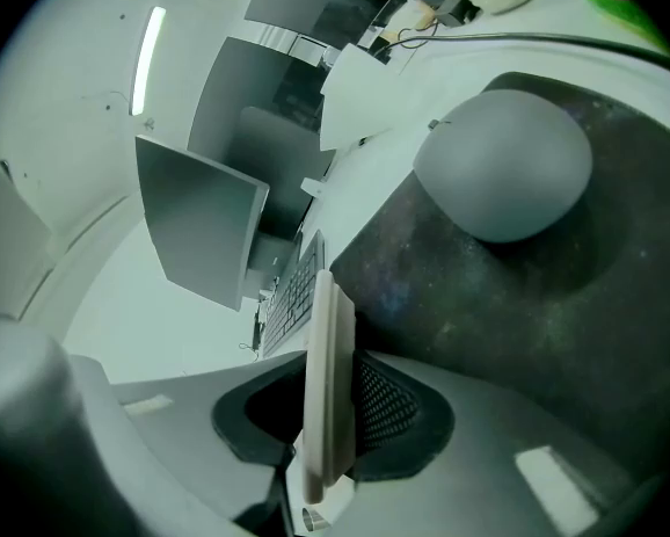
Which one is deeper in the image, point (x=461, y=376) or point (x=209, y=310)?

Point (x=209, y=310)

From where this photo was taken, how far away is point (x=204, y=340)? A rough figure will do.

Approx. 1258 mm

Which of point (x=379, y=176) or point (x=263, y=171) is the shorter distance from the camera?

Point (x=379, y=176)

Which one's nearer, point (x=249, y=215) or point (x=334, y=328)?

Point (x=334, y=328)

